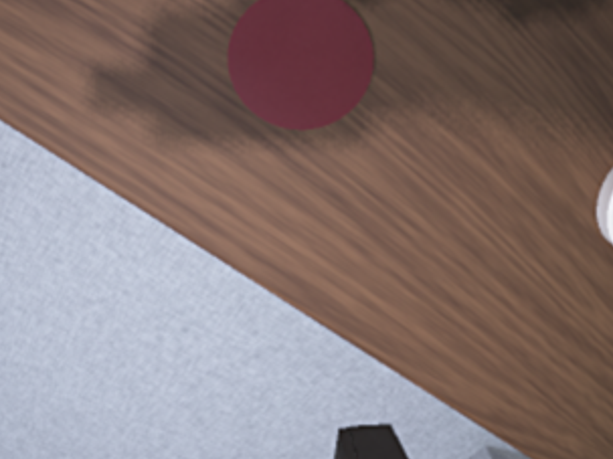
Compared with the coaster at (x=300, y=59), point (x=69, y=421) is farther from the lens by 33.8 inches.
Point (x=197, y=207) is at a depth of 15.3 inches.
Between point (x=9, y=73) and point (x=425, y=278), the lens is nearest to point (x=9, y=73).
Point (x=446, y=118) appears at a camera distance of 15.0 inches.
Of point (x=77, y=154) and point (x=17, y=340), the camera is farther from point (x=17, y=340).
